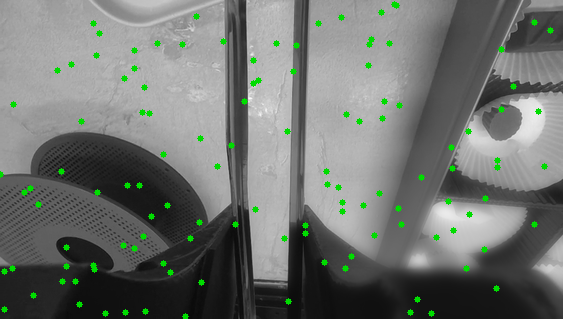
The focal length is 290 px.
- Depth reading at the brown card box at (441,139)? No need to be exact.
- 7 inches
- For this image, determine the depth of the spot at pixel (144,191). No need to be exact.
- 12 inches
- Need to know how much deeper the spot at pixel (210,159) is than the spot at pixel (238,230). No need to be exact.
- 6 inches
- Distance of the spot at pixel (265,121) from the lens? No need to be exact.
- 9 inches
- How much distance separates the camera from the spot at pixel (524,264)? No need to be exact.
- 9 inches
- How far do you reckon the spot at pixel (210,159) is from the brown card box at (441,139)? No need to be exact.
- 8 inches
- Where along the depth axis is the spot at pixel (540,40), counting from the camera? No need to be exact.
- 6 inches
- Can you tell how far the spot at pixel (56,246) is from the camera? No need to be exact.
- 11 inches
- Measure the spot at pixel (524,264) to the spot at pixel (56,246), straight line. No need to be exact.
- 16 inches
